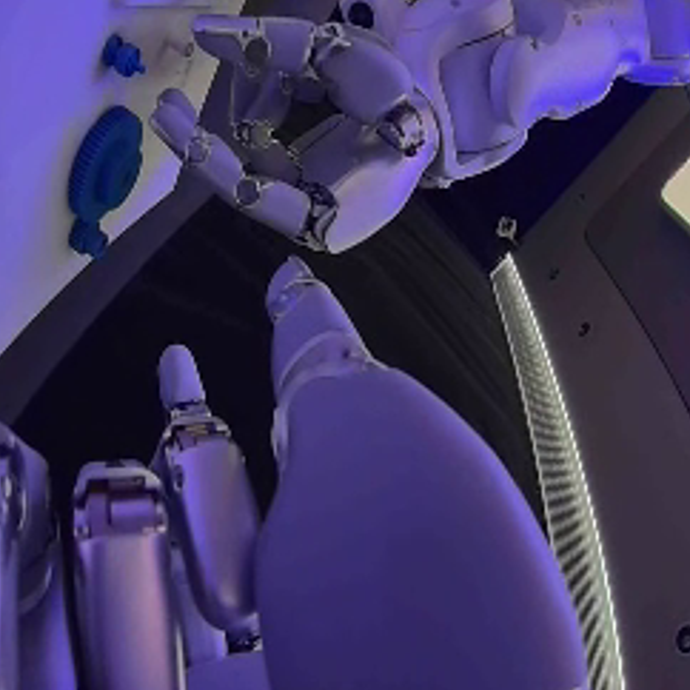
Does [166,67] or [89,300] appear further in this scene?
[89,300]

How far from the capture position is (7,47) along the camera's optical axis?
3.52 inches

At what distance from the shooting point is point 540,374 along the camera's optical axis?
243.4cm

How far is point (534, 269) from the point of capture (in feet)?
9.24

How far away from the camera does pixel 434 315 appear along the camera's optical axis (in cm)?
187.4

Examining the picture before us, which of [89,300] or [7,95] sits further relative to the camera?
[89,300]

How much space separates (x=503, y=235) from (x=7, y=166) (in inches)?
131.70

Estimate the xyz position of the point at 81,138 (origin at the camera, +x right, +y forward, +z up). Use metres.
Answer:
(-0.136, 0.168, 0.096)

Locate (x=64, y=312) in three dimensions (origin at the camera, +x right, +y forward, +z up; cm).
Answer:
(-22.1, 25.4, 2.9)

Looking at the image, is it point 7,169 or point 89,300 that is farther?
point 89,300

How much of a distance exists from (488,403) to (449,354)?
0.35 metres

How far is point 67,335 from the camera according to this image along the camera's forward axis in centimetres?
28.0

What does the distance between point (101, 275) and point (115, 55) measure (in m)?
0.20

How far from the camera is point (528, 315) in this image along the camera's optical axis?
271.0cm

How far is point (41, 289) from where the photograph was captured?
19.6 centimetres

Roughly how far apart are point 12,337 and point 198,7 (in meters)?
0.21

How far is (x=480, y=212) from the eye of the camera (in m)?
2.97

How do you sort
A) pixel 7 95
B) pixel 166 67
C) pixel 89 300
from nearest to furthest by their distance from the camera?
pixel 7 95, pixel 166 67, pixel 89 300

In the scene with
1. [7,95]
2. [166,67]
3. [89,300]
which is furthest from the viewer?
[89,300]

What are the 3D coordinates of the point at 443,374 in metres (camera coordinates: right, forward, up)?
(0.427, 1.653, -0.096)

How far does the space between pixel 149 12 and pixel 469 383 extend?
5.991 ft

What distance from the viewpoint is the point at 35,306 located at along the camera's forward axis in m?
0.20

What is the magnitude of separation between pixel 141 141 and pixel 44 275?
3.56 inches
